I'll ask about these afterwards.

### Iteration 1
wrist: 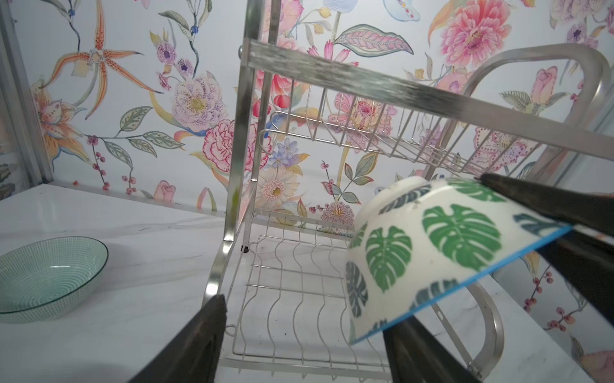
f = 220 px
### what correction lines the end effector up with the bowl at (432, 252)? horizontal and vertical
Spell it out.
Forty-seven millimetres to the right, thirty-three millimetres up.


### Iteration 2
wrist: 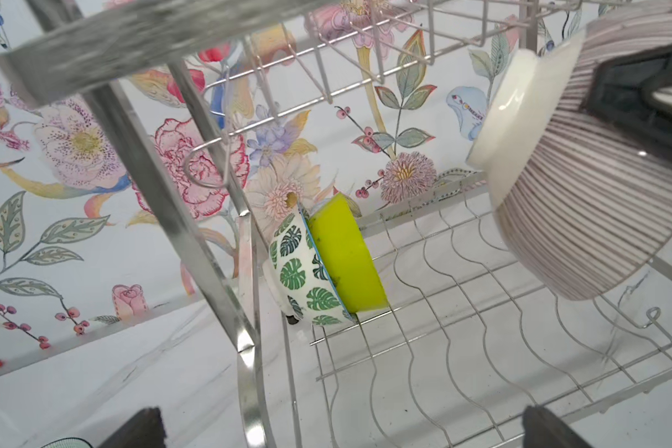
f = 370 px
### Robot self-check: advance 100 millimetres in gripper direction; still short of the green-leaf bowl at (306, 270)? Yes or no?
Yes.

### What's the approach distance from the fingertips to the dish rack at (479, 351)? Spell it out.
Two hundred six millimetres.


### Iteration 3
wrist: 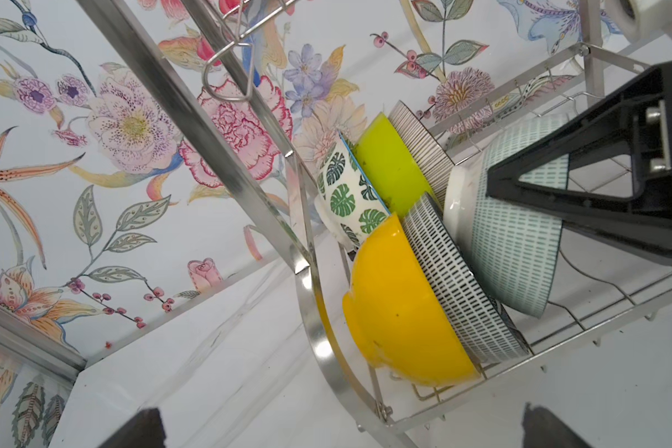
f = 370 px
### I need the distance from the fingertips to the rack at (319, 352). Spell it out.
One hundred thirteen millimetres.

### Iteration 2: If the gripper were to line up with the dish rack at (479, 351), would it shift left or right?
Right.

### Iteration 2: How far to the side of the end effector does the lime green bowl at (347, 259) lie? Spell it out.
Six millimetres to the right.

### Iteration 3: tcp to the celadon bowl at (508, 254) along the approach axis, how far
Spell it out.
One hundred one millimetres.

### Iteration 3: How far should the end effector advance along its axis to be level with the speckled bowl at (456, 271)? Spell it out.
One hundred two millimetres.

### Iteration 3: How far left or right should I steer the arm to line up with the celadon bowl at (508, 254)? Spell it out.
Eighty-seven millimetres to the right.

